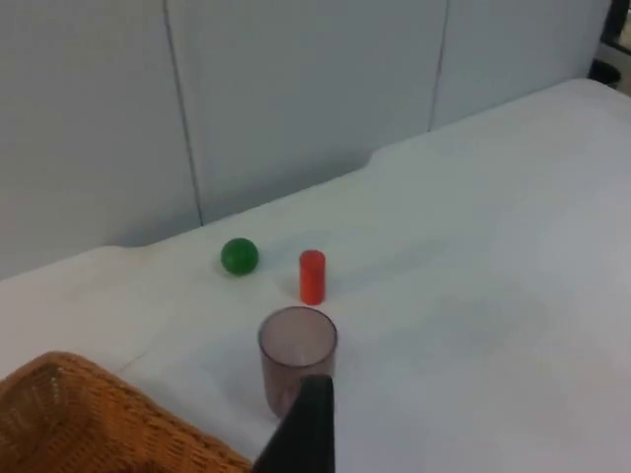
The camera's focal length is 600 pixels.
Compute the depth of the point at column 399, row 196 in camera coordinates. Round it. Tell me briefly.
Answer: 0.86 meters from the camera.
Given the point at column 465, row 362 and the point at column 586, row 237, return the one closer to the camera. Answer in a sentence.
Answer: The point at column 465, row 362 is closest.
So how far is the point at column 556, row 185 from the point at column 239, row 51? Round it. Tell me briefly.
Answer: Just about 0.49 meters.
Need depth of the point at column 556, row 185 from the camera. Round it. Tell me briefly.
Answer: 0.88 meters or so.
